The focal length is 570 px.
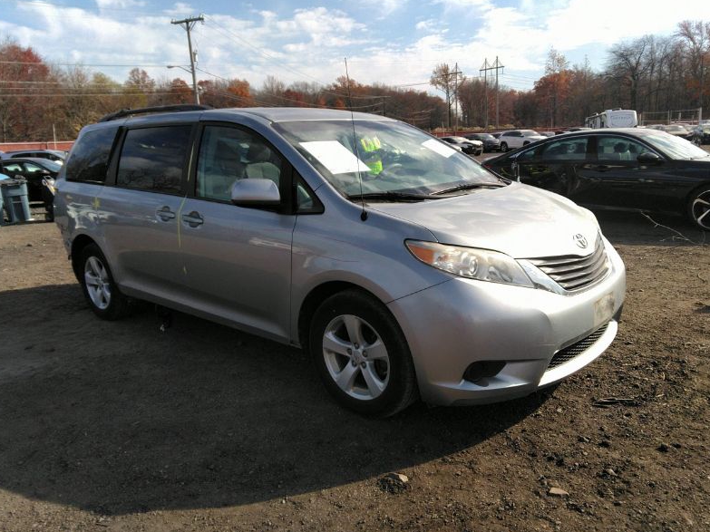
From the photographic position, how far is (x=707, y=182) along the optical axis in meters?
7.85

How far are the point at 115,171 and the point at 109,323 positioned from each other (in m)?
1.45

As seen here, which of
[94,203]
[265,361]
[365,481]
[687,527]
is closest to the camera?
[687,527]

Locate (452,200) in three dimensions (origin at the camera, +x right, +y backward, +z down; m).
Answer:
(0.60, -3.50, -0.40)

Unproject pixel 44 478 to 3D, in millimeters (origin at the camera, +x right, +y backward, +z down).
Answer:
(-1574, -2888, 1082)

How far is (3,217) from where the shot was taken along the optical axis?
43.0 feet

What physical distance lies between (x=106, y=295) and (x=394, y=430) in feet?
11.1

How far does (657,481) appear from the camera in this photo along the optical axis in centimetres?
260

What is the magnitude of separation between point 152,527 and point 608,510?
1.97 metres

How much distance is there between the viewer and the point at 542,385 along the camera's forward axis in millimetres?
2930

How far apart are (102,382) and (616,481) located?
11.0 ft

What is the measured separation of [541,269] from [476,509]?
1245 millimetres

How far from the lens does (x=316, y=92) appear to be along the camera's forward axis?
7283cm

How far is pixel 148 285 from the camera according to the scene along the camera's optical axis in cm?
467

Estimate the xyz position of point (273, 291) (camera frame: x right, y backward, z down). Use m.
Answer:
(-0.51, -3.57, 0.16)

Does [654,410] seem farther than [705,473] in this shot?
Yes

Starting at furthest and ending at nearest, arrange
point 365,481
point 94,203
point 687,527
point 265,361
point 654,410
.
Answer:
point 94,203 > point 265,361 > point 654,410 > point 365,481 > point 687,527

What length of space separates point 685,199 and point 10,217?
45.0ft

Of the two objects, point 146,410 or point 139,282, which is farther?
point 139,282

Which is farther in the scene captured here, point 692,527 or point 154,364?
point 154,364

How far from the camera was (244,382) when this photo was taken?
396cm

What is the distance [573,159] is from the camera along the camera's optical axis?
914cm

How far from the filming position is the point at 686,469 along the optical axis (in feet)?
8.82
